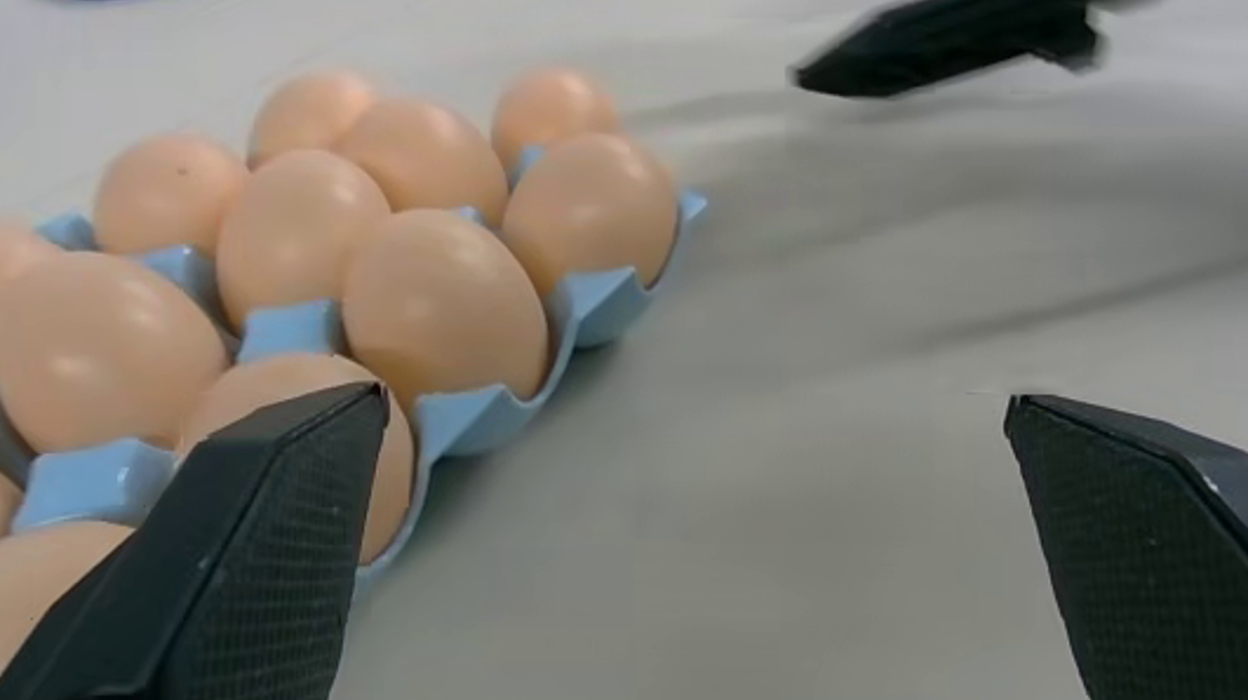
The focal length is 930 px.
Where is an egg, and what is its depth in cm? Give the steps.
Location: (443, 315)
Edge pixels: (343, 315), (537, 296)
Size in the image = √((537 - 343)² + (315 - 296)²) = 195 px
Physical size ≈ 4.0 cm
Depth = focal length × physical size / size in the image = 930 × 4.0 / 195 = 19.1 cm
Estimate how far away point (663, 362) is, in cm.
23.9
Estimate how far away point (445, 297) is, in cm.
18.4
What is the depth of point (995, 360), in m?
0.228
